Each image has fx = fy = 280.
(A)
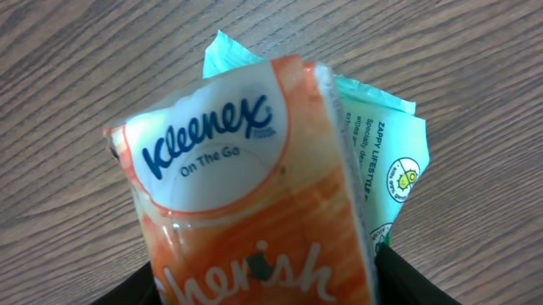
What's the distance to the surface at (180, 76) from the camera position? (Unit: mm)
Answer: 185
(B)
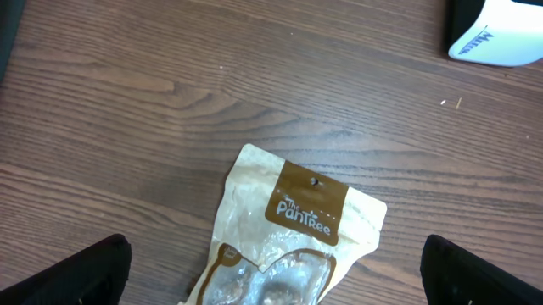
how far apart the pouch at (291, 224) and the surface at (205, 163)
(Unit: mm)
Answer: 106
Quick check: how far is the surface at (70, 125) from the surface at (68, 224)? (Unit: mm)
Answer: 100
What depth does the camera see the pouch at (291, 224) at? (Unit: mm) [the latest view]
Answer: 246
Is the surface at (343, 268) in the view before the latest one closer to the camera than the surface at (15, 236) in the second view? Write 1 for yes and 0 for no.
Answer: 1
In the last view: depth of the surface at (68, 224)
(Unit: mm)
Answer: 271
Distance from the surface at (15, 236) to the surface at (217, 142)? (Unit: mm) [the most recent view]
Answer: 218
